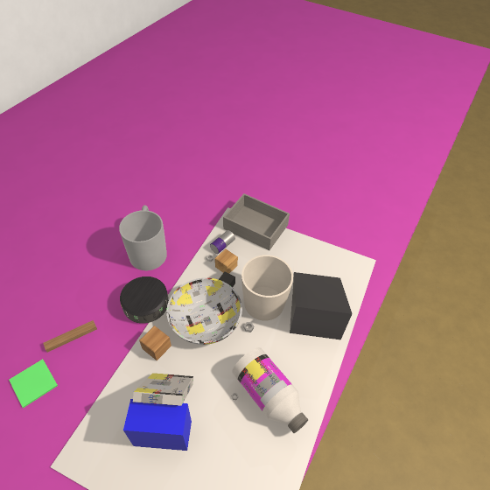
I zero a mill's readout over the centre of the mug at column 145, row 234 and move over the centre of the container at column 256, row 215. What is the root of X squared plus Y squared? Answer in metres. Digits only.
0.237
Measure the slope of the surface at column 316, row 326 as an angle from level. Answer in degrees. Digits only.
90
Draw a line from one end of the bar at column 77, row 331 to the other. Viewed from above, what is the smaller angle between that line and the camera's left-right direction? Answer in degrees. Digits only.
31
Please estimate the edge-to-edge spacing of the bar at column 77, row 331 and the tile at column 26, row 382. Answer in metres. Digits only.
0.014
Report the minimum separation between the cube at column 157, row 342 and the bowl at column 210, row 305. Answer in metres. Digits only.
0.012
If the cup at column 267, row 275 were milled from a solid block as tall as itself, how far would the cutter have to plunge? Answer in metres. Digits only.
0.088
